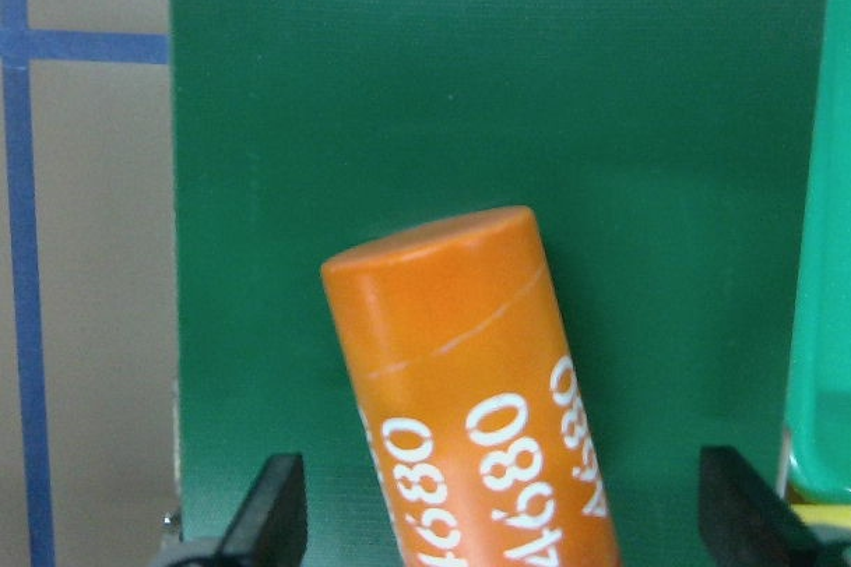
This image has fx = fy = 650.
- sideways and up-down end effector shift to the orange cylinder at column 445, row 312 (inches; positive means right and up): -0.5, +1.9
